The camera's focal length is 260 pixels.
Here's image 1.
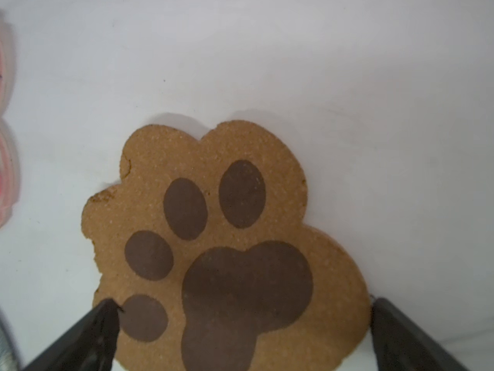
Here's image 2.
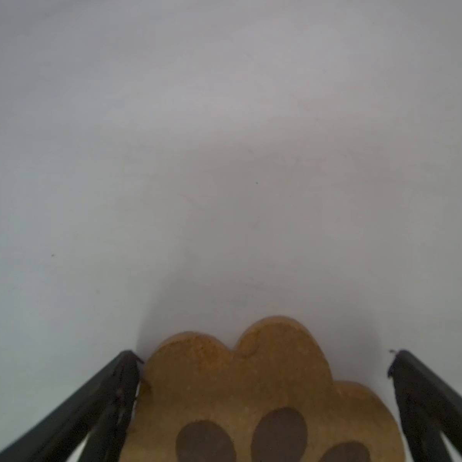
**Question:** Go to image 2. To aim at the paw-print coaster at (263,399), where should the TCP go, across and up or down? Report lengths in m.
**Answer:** Lining the jaws up with the paw-print coaster at (263,399) requires a translation of 0.001 m to the right and 0.009 m down.

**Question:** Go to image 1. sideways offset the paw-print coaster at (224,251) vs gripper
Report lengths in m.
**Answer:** To line the gripper up with the paw-print coaster at (224,251), it needs to move 0.005 m to the left.

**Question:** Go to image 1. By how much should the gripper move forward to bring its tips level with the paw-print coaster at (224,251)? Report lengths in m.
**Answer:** Moving straight along its axis, the tool tip reaches the level of the paw-print coaster at (224,251) after 0.019 m.

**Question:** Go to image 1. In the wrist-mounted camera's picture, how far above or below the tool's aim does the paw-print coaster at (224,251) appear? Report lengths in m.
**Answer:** In the eye-in-hand camera, the up/down gap between the gripper's aim and the paw-print coaster at (224,251) is 0.009 m up.

